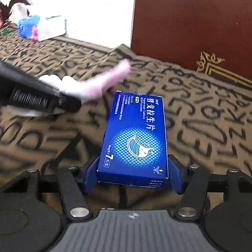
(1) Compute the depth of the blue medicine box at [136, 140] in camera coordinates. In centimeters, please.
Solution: 14.8 cm
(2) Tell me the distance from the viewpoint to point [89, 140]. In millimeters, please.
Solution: 188 mm
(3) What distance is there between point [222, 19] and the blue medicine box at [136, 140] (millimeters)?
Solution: 264 mm
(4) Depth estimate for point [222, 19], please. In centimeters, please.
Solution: 24.4 cm
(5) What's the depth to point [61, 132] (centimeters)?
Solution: 19.6 cm
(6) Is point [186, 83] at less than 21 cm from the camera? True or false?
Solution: false
